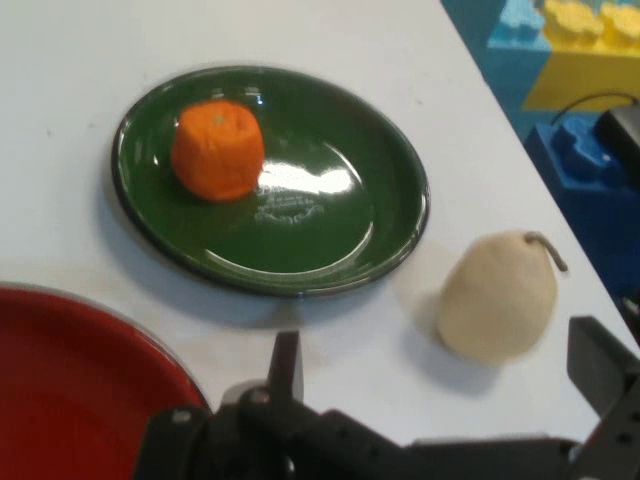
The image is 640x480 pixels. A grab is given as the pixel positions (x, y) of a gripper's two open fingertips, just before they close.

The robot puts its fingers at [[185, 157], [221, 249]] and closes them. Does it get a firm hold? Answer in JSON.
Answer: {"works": false, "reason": "finger_hits_object"}

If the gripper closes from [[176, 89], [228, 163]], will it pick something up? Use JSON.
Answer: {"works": false, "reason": "finger_hits_object"}

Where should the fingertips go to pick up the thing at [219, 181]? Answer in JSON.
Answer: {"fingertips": [[156, 149], [277, 168]]}

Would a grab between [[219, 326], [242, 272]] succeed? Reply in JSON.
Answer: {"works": true}

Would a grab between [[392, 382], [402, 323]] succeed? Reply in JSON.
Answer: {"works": false, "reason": "misses"}

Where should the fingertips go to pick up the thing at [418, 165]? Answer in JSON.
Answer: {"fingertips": [[209, 312], [228, 250]]}

